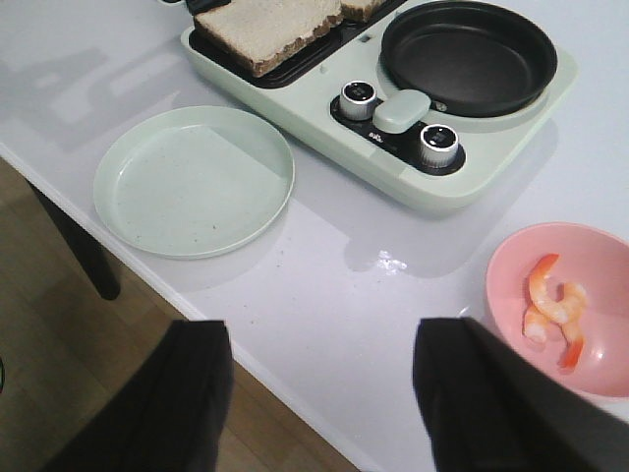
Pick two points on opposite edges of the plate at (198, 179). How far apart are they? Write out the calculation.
Real size: about 18.5 cm
Edges: (94, 182), (293, 182)
Apparent size = 293 - 94 = 199 px
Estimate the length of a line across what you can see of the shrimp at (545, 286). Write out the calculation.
Real size: about 4.9 cm
Edges: (541, 258), (550, 320)
Apparent size = sqrt((550 - 541)^2 + (320 - 258)^2) = 63 px
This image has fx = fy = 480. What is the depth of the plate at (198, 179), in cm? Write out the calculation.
Distance = focal length * real size / apparent size = 480 * 18.5 / 199 = 44.6 cm
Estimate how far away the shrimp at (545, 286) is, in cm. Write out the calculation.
Distance = focal length * real size / apparent size = 480 * 4.9 / 63 = 37.3 cm
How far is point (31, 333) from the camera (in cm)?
127.9
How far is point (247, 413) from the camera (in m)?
1.153
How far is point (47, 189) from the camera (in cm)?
47.8
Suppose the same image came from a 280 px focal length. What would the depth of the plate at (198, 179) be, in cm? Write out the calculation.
Distance = focal length * real size / apparent size = 280 * 18.5 / 199 = 26.0 cm
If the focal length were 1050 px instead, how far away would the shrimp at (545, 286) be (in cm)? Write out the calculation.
Distance = focal length * real size / apparent size = 1050 * 4.9 / 63 = 81.7 cm
